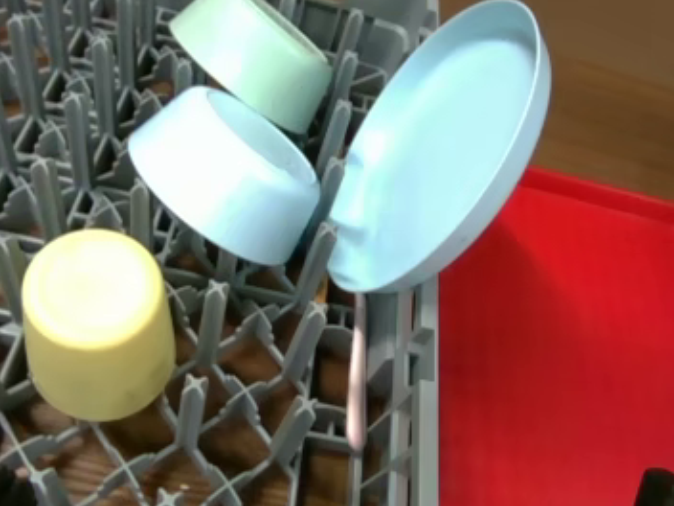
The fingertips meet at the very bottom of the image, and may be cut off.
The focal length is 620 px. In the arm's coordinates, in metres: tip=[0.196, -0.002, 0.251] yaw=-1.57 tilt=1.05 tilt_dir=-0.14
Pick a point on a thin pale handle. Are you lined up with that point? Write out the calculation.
Thin pale handle: at (357, 386)
Spot straight below the gripper: below the picture
Gap right in the picture ≈ 0.071 m
Gap up in the picture ≈ 0.125 m
Picture right, in the arm's axes = (cos(yaw), sin(yaw)) = (cos(-1.57), sin(-1.57)) = (0.001, -1.000)
Picture up, in the arm's axes = (-sin(yaw), cos(yaw)) = (1.000, 0.001)
Move = gap right * picture right + gap up * picture up = 0.071 * (0.001, -1.000) + 0.125 * (1.000, 0.001) = (0.125, -0.071) m
Goal = tip + move = (0.196, -0.002) + (0.125, -0.071) = (0.321, -0.073) m
Distance to move = sqrt(0.125^2 + (-0.071)^2) = 0.144 m
Lined up (within 0.02 m)? 0.144 >= 0.02, so no
